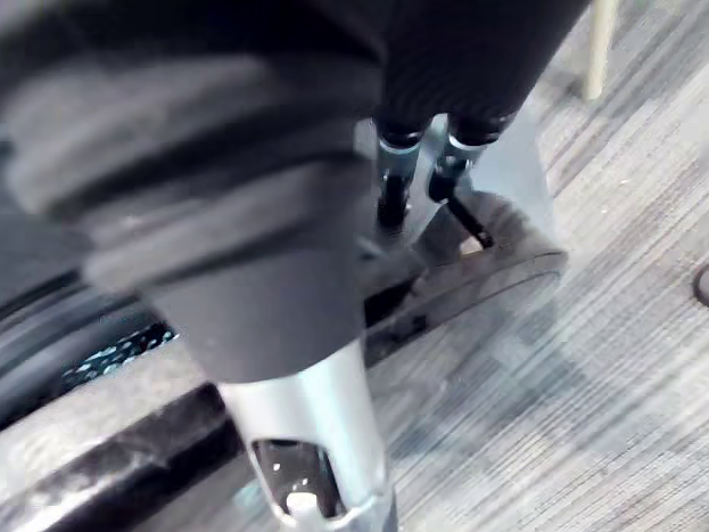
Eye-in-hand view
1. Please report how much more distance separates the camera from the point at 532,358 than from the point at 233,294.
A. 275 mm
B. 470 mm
B
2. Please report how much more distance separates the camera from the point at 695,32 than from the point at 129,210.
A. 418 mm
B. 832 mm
A
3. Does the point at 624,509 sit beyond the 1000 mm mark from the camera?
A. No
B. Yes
A
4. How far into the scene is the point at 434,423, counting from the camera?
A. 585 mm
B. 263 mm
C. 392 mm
A
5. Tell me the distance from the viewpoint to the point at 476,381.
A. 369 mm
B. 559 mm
B
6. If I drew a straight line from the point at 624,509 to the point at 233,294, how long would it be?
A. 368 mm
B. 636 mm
B
